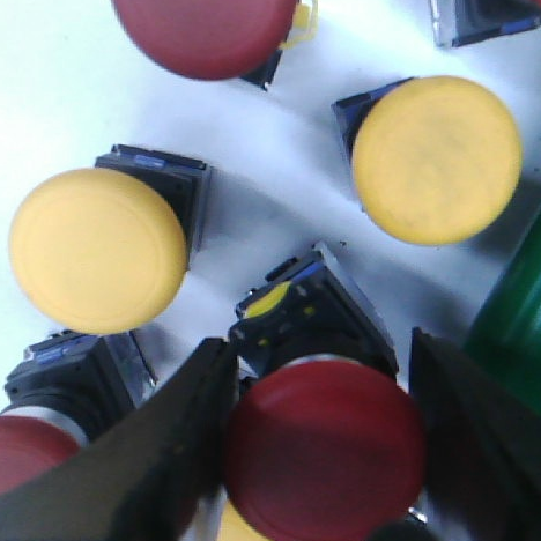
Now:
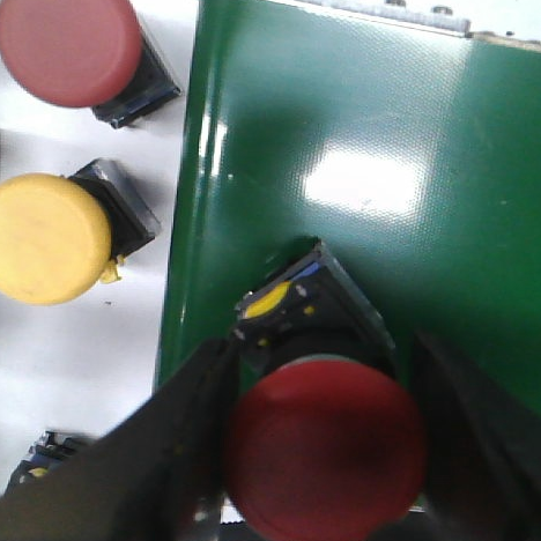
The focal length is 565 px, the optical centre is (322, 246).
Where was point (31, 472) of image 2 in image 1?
hidden
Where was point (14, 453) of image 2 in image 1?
hidden
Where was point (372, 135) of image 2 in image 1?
out of view
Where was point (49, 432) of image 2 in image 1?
hidden
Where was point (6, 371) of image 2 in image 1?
[212, 288]
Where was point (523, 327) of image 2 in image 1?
out of view
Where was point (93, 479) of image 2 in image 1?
on the gripper
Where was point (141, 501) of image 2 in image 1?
on the gripper
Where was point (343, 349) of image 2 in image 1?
moved
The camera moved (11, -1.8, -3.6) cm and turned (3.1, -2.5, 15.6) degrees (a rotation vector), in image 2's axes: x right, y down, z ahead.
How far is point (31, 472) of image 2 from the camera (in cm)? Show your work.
Same point in image 1: hidden, so can't triangulate
Estimated depth: about 21.6 cm
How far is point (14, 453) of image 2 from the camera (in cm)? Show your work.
Same point in image 1: hidden, so can't triangulate
Estimated depth: about 24.9 cm
